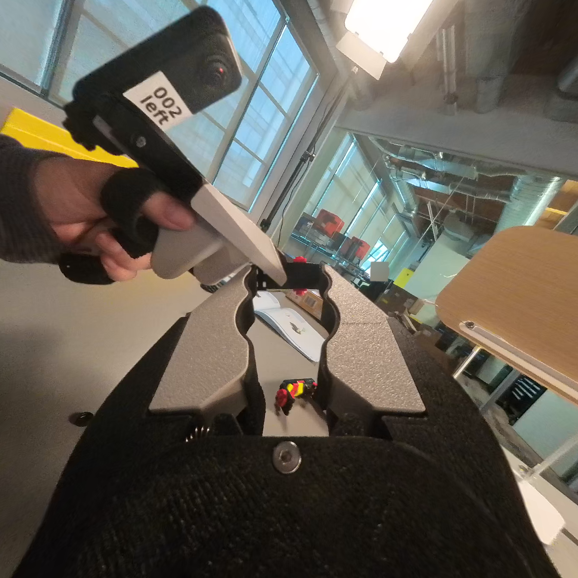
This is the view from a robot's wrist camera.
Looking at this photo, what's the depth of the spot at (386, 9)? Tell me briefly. Measured from the camera, the spot at (386, 9) is 0.738 m away.
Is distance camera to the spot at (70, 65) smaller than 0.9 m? no
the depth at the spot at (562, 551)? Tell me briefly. The spot at (562, 551) sits 0.276 m from the camera.
